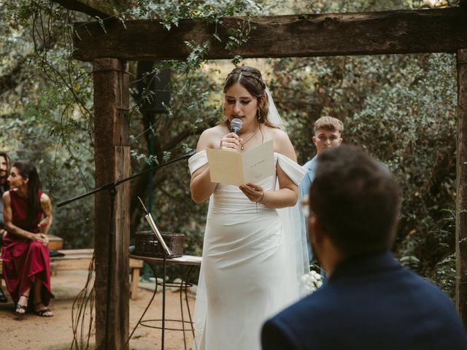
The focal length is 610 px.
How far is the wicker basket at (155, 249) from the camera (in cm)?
477.0
